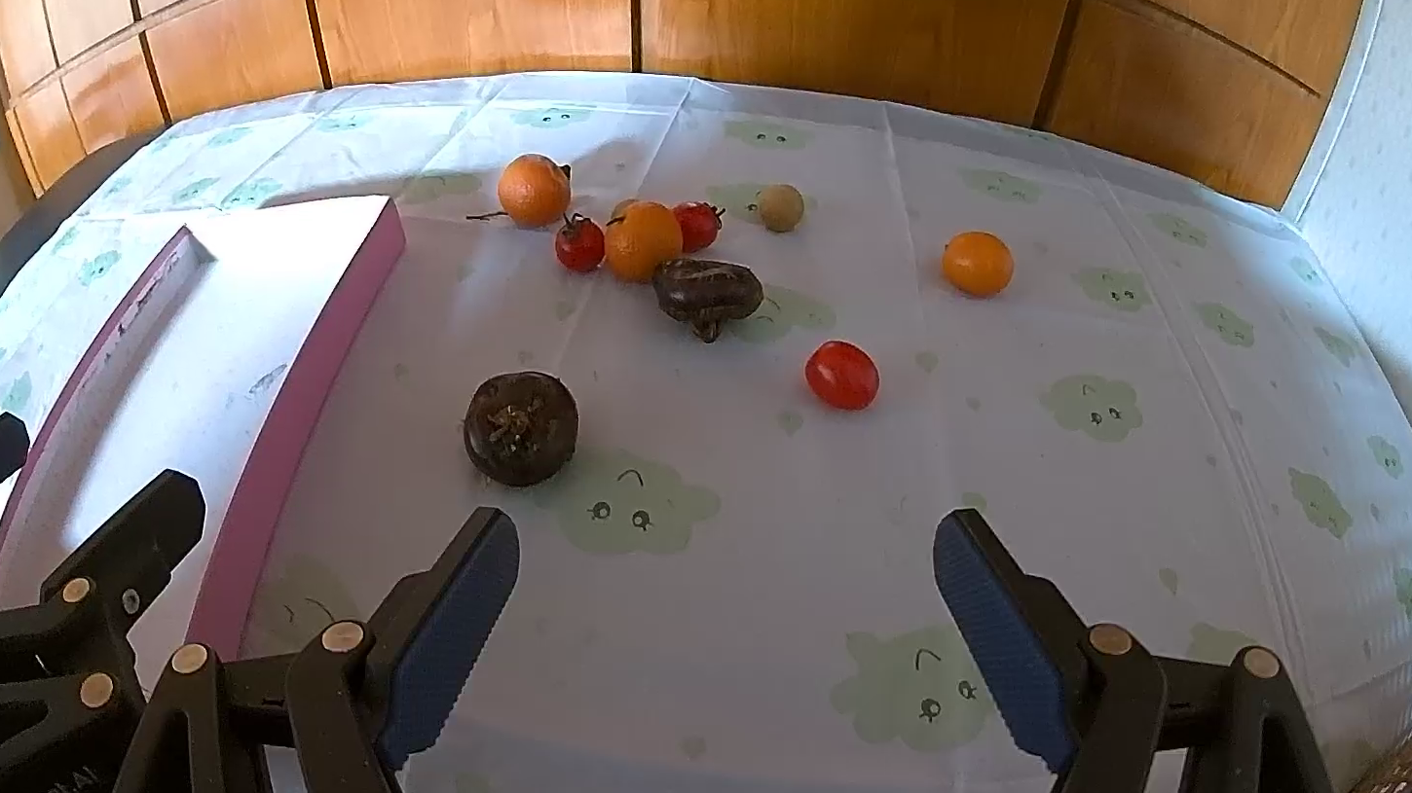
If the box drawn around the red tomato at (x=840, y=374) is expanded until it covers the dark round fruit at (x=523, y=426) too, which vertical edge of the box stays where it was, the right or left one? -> Right.
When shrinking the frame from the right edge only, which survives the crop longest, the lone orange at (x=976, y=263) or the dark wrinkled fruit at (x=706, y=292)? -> The dark wrinkled fruit.
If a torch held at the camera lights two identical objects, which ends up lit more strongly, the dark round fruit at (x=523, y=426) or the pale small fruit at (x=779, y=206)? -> The dark round fruit.
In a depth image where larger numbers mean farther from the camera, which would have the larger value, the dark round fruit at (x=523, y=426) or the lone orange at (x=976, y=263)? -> The lone orange.
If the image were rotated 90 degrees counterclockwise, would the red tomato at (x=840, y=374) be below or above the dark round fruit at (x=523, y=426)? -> Above.
